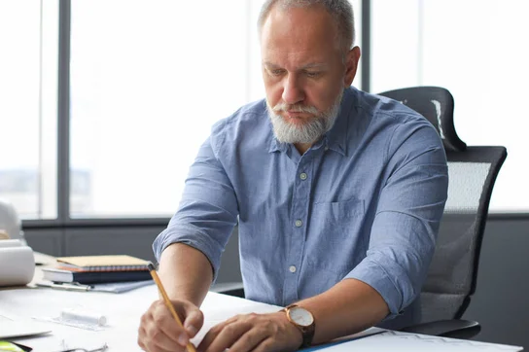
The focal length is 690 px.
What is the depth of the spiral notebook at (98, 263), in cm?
185.6
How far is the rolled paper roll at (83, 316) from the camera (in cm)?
129.6
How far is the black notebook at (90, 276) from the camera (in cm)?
179.1
